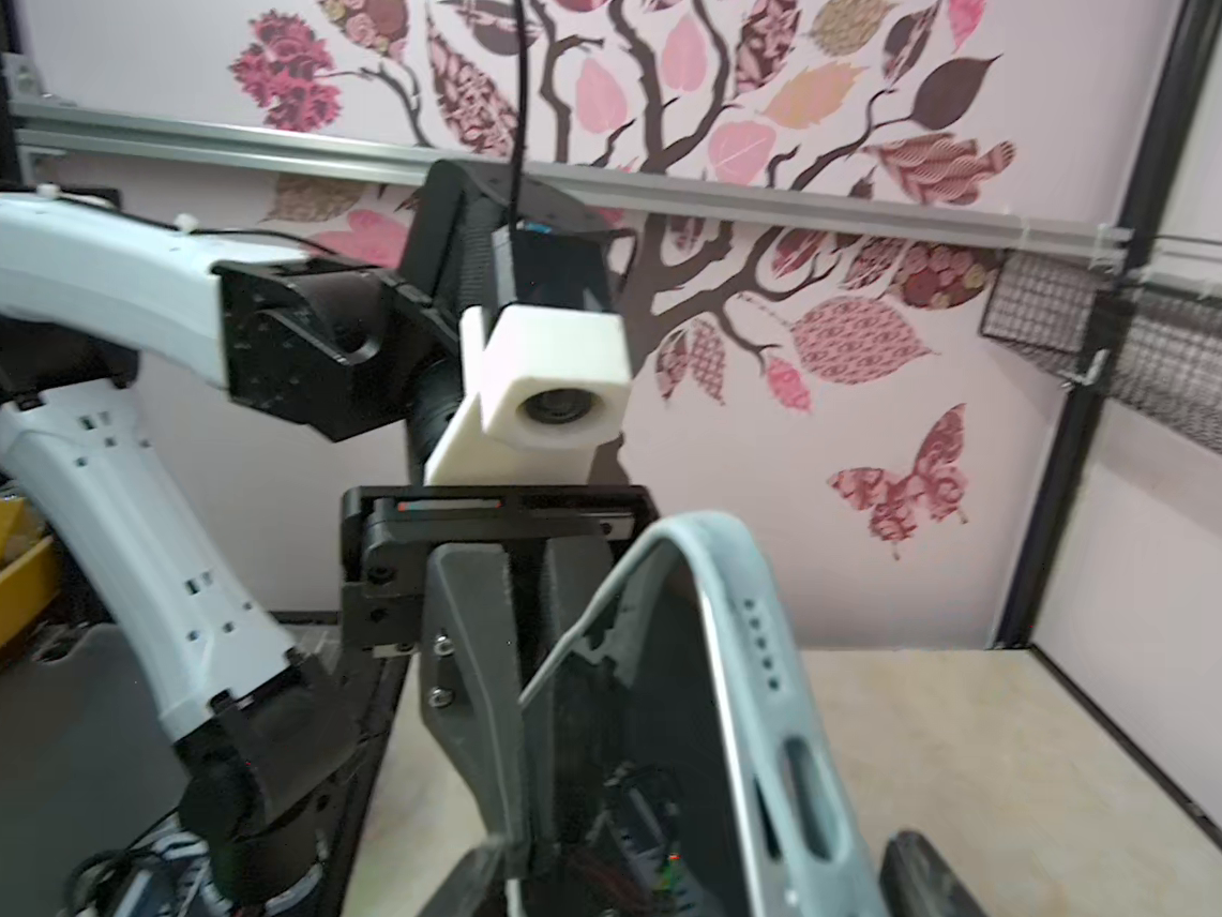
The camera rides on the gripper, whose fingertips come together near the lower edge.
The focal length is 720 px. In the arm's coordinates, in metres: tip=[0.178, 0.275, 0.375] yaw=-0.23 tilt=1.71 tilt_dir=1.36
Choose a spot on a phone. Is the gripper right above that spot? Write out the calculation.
Phone: pixel (711, 807)
Spot straight below the gripper: (684, 875)
Offset right in the picture ≈ 0.002 m
Offset up in the picture ≈ -0.003 m
Picture right, in the arm's axes = (cos(yaw), sin(yaw)) = (cos(-0.23), sin(-0.23)) = (0.974, -0.228)
Picture up, in the arm's axes = (-sin(yaw), cos(yaw)) = (0.228, 0.974)
Move = offset right × picture right + offset up × picture up = 0.002 × (0.974, -0.228) + (-0.003) × (0.228, 0.974) = (0.001, -0.003) m
Goal = tip + move = (0.178, 0.275) + (0.001, -0.003) = (0.179, 0.272) m
Length of the move = √(0.001² + (-0.003)²) = 0.003 m
Lined up (within 0.02 m)? 0.003 < 0.02, so yes
